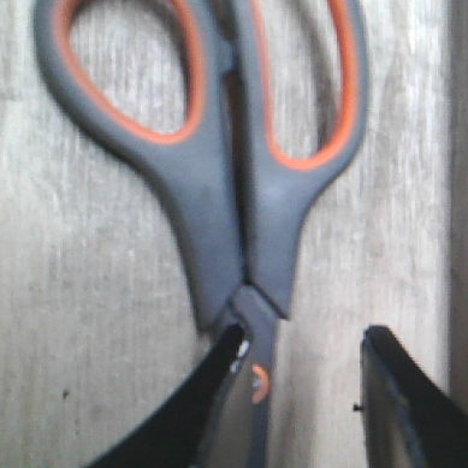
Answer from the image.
Q1. So is the scissors at column 236, row 197 left of the fingers, or right of them?
A1. left

Q2. How much farther forward along the gripper's axis is the scissors at column 236, row 197 than the fingertips? Measure in cm.
A2. 4.8 cm

